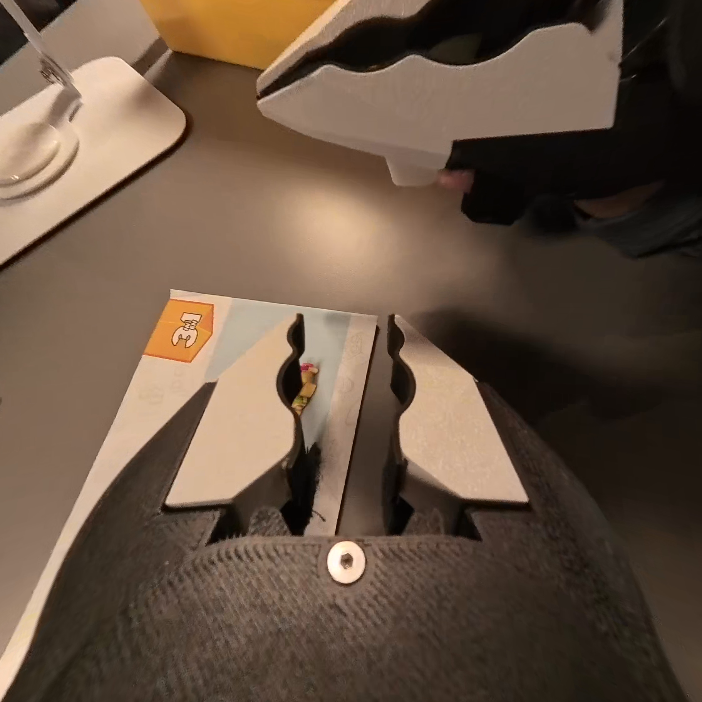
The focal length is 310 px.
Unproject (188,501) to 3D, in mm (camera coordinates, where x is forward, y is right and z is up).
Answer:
(62, -33, -30)

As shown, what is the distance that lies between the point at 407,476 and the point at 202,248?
190 mm

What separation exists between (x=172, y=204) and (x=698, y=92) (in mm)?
252

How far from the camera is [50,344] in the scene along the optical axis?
0.19m

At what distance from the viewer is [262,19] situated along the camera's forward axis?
216mm

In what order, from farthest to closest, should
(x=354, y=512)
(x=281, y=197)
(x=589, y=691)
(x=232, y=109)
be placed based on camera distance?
(x=232, y=109)
(x=281, y=197)
(x=354, y=512)
(x=589, y=691)

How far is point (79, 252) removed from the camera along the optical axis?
209 millimetres

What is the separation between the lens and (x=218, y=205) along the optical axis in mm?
208

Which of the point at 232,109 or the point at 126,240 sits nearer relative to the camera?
the point at 126,240

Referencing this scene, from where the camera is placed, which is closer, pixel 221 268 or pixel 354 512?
pixel 354 512

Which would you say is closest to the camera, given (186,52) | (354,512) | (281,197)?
(354,512)

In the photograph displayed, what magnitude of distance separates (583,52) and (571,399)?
4.79 inches

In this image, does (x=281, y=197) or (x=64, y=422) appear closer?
(x=64, y=422)

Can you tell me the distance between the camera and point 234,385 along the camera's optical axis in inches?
3.64

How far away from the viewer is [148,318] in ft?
0.60

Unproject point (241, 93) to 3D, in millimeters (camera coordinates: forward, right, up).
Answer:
(246, -87, 204)

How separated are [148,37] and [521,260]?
400mm

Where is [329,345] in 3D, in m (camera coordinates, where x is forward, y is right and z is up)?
(0.163, -0.011, 0.003)

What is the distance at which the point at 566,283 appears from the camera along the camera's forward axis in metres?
0.16

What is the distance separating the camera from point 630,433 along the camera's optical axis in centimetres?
13.2

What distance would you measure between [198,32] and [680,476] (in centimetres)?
41.7

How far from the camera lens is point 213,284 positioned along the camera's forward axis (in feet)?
0.61

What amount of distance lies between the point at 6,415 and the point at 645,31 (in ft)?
1.01
